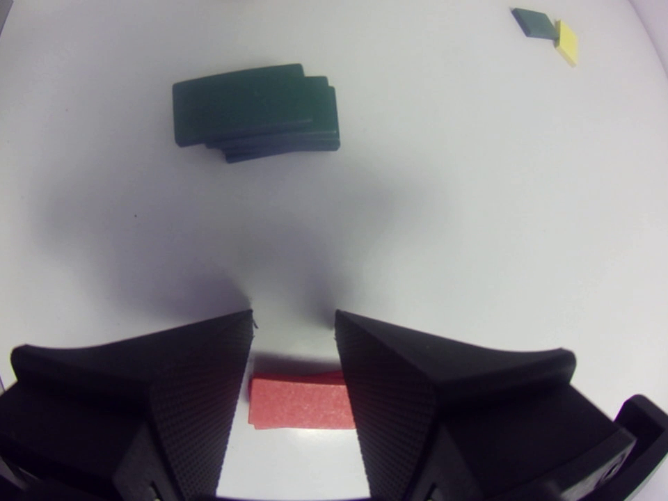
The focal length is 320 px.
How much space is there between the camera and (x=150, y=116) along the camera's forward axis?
104 millimetres

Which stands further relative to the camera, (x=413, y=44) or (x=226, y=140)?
(x=413, y=44)

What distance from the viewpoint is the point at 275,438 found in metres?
0.118

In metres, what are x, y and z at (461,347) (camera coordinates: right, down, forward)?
(0.034, 0.025, 0.076)

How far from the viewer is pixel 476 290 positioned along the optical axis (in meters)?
0.134

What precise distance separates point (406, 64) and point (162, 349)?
147mm

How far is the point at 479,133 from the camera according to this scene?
0.134 m

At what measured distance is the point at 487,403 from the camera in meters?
0.052

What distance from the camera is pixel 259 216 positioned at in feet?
0.376

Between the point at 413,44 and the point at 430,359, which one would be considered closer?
the point at 430,359

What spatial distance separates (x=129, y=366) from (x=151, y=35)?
136mm

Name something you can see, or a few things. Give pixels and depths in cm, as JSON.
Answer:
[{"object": "red brick", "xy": [296, 403], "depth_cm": 11.3}]

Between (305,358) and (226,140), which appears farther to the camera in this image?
(305,358)

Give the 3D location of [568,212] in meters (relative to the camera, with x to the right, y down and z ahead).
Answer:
(0.139, -0.020, 0.149)

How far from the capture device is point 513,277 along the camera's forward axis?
139 mm

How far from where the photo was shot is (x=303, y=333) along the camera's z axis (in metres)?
0.119

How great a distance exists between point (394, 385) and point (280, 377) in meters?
0.054

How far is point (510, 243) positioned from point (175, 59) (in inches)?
6.85
